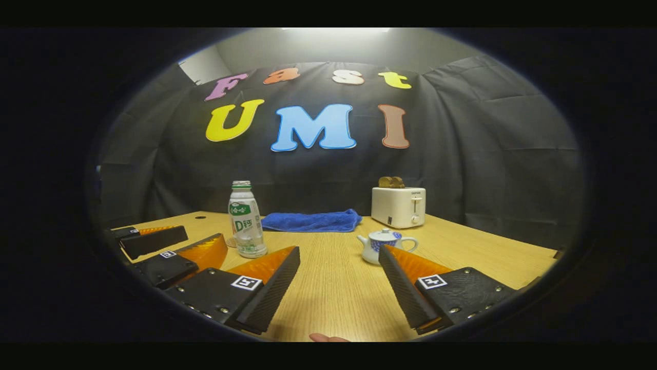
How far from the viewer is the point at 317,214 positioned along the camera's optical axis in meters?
0.584

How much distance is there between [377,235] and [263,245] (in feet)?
0.762

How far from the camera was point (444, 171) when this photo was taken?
623 mm

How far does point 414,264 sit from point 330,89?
33.39 inches

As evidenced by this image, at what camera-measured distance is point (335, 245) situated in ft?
1.240

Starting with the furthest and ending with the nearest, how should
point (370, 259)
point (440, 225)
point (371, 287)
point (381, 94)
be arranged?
point (381, 94) > point (440, 225) > point (370, 259) > point (371, 287)

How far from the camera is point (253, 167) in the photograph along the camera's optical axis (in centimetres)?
62.0

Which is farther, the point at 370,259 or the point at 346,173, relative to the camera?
the point at 346,173

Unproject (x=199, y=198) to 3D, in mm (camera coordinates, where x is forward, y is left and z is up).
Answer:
(603, 702, -8)

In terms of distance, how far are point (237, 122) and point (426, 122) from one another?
3.296 feet

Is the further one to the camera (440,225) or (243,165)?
(243,165)

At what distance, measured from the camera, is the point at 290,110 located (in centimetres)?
58.9

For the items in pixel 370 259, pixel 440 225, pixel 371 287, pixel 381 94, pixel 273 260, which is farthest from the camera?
pixel 381 94

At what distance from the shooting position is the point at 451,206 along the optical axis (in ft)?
2.004

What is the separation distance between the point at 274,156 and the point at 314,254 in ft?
1.606

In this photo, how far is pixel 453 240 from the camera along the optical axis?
0.325 meters

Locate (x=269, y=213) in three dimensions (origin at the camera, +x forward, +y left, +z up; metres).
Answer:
(0.652, 0.264, -0.081)

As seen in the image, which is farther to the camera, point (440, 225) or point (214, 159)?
point (214, 159)

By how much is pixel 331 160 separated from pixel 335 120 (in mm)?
217

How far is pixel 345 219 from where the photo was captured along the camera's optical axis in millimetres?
536

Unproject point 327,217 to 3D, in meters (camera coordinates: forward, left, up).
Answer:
(0.540, 0.006, -0.080)

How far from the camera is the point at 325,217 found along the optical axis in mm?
540

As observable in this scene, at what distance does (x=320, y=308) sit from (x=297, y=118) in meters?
0.729
